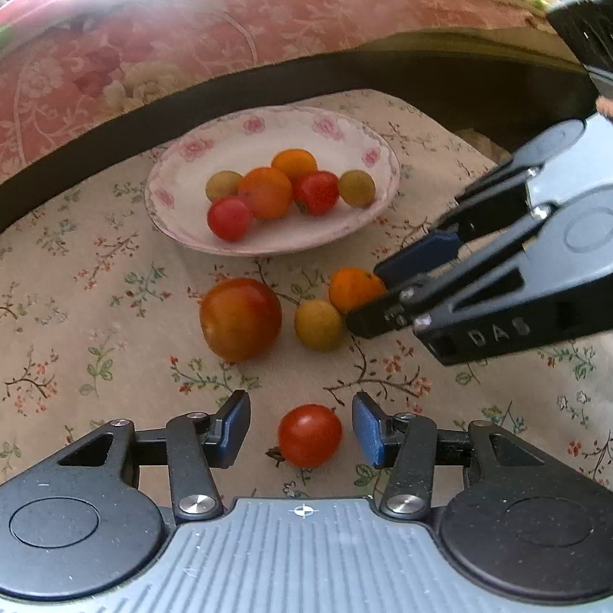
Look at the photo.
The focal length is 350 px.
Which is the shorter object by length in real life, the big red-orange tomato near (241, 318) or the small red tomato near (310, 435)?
The small red tomato
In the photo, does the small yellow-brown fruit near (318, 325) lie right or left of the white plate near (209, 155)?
Right
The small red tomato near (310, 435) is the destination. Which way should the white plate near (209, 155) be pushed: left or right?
Right
